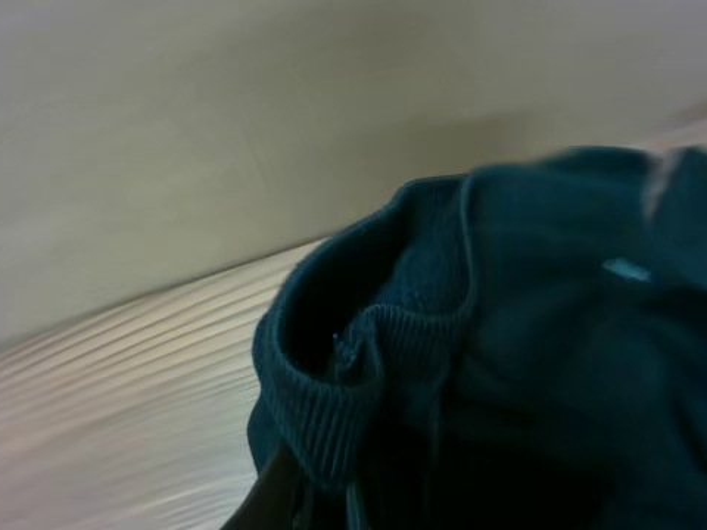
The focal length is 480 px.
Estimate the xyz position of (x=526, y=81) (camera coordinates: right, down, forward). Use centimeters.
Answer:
(8.2, -8.7, 23.0)

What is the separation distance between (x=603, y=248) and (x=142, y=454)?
0.950 ft

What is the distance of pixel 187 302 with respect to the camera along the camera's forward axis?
12.59 inches

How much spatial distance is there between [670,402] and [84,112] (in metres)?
0.285

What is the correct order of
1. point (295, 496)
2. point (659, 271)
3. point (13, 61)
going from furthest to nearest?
point (659, 271), point (13, 61), point (295, 496)

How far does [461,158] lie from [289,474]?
23.7 cm

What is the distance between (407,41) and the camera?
190 mm

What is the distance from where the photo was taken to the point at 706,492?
21.8 centimetres

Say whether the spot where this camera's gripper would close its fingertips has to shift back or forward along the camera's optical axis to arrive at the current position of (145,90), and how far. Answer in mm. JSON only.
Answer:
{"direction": "forward", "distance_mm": 81}

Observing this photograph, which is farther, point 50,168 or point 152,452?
point 152,452

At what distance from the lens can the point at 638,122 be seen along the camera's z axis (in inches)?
11.29

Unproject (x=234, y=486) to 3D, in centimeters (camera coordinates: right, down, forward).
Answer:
(-6.8, 12.7, 26.9)

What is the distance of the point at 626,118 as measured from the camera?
27.9cm

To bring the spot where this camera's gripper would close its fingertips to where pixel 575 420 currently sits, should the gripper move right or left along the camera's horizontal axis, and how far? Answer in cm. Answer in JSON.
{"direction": "right", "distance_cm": 11.0}

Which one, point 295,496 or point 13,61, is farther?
point 13,61

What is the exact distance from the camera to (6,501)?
0.296m

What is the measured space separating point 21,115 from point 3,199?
5.6 cm

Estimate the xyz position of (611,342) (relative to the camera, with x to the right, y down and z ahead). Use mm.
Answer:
(126, 38, 240)

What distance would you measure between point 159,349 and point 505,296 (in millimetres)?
220

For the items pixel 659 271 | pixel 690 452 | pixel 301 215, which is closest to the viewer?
pixel 690 452

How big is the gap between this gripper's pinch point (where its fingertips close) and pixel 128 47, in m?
0.145

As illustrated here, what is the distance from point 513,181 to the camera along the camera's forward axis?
0.255 m

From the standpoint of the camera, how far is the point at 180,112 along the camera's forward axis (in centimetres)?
19.0

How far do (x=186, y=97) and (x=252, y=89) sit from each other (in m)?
0.026

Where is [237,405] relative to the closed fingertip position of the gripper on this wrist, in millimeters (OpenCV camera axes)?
(-65, 51, 191)

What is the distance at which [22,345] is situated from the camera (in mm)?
338

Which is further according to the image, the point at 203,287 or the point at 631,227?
the point at 203,287
